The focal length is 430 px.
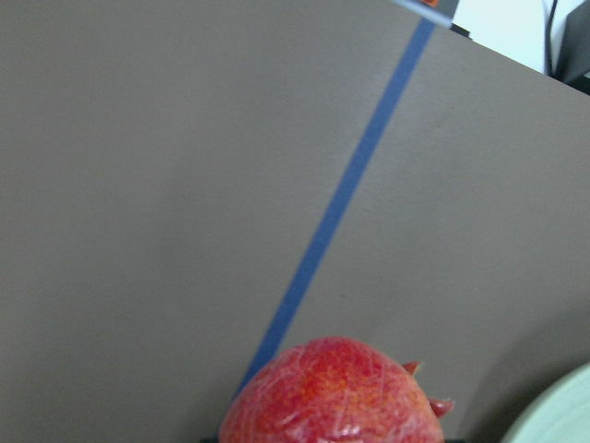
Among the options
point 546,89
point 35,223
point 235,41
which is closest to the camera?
point 35,223

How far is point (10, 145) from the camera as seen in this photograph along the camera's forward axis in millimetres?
227

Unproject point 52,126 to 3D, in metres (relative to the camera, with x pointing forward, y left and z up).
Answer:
(0.232, 0.133, 0.051)

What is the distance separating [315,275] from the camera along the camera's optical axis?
245 millimetres

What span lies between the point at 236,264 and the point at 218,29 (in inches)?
5.41

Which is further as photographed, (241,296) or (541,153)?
(541,153)

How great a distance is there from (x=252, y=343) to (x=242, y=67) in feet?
0.524

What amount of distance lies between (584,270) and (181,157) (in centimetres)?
25.9

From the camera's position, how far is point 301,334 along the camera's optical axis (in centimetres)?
24.0

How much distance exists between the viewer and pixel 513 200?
26.4 cm

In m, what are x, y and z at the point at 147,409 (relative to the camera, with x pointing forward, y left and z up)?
(0.229, 0.080, -0.102)

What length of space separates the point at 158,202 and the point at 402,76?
164mm

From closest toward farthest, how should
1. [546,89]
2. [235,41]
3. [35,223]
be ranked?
1. [35,223]
2. [235,41]
3. [546,89]

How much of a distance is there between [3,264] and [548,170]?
1.058ft

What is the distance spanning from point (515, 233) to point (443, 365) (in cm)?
9.2

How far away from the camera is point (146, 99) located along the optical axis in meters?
0.241

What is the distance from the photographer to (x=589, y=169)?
27.4 cm

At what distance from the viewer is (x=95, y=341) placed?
0.229 m

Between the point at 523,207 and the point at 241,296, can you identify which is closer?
the point at 241,296

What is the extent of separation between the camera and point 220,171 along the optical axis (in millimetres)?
241

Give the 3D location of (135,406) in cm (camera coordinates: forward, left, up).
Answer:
(22.9, 8.6, -10.1)

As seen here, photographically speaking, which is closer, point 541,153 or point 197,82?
point 197,82

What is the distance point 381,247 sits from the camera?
25.2 centimetres
